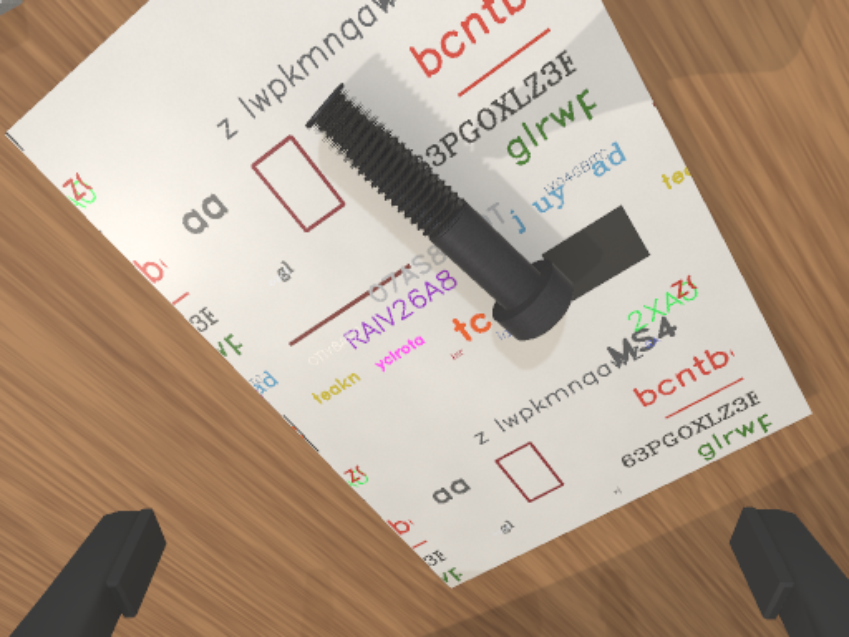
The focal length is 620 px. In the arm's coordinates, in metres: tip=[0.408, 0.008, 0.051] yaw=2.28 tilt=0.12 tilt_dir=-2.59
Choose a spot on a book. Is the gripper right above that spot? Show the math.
Book: pixel (380, 297)
Going straight down, the gripper lands at: (434, 276)
Offset right in the image ≈ -0.018 m
Offset up in the image ≈ -0.007 m
Image right, in the arm's axes = (cos(yaw), sin(yaw)) = (cos(2.28), sin(2.28)) = (-0.651, 0.759)
Image up, in the arm's axes = (-sin(yaw), cos(yaw)) = (-0.759, -0.651)
Move = offset right · image right + offset up · image up = -0.018 · (-0.651, 0.759) + (-0.007) · (-0.759, -0.651) = (0.017, -0.009) m
Goal = tip + move = (0.408, 0.008) + (0.017, -0.009) = (0.425, -0.001) m
Length of the move = √(0.017² + (-0.009)²) = 0.019 m
Lined up (within 0.02 m)? 0.019 < 0.02, so yes
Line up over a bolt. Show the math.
Bolt: pixel (448, 221)
Going straight down, the gripper lands at: (434, 276)
Offset right in the image ≈ 0.004 m
Offset up in the image ≈ 0.024 m
Image right, in the arm's axes = (cos(yaw), sin(yaw)) = (cos(2.28), sin(2.28)) = (-0.651, 0.759)
Image up, in the arm's axes = (-sin(yaw), cos(yaw)) = (-0.759, -0.651)
Move = offset right · image right + offset up · image up = 0.004 · (-0.651, 0.759) + 0.024 · (-0.759, -0.651) = (-0.021, -0.013) m
Goal = tip + move = (0.408, 0.008) + (-0.021, -0.013) = (0.387, -0.005) m
Length of the move = √((-0.021)² + (-0.013)²) = 0.025 m
Lined up already (within 0.02 m)? 0.025 ≥ 0.02, so no
